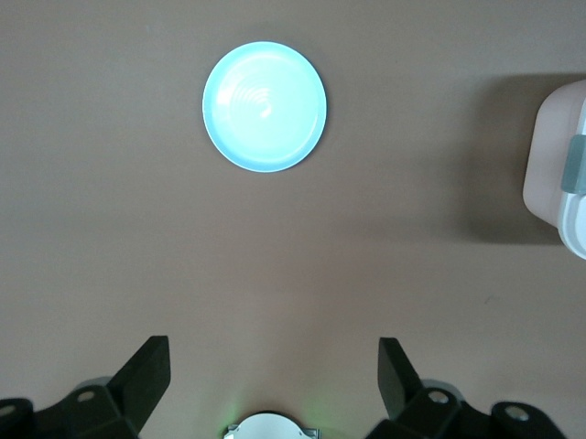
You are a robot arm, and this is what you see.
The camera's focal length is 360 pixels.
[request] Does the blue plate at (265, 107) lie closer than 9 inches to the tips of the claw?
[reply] no
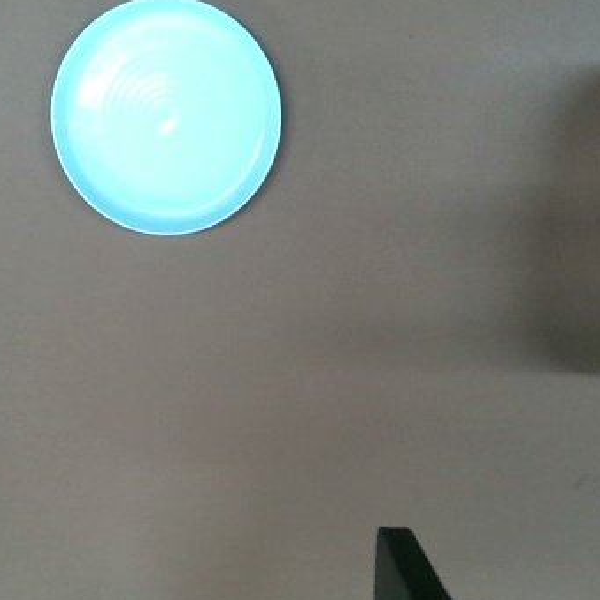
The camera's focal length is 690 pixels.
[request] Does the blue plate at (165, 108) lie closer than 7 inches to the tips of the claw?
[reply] no
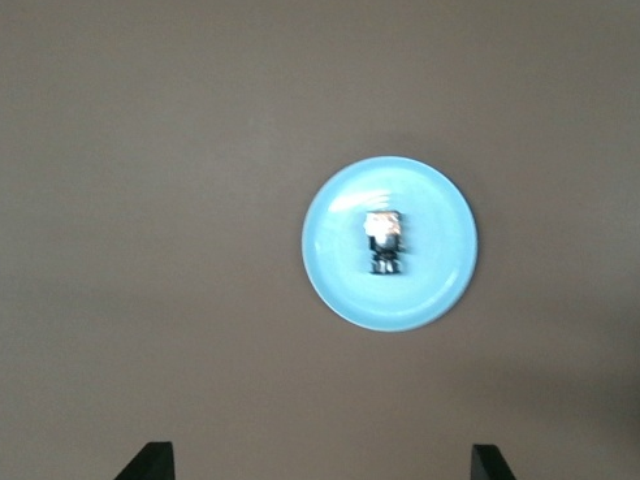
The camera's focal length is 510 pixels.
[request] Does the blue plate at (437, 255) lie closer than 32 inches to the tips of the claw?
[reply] yes
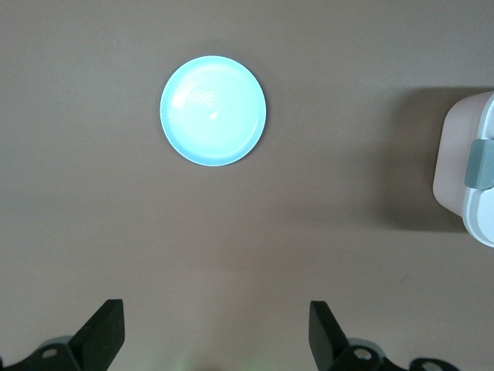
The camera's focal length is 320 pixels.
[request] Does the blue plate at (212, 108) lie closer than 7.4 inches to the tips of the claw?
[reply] no
